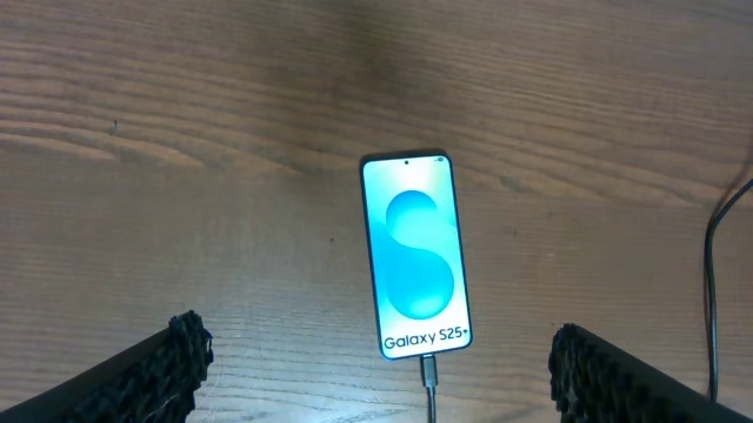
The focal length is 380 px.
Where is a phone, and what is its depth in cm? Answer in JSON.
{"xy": [406, 176], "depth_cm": 30.6}
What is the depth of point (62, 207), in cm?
27.1
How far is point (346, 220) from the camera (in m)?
0.305
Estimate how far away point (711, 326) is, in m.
0.353
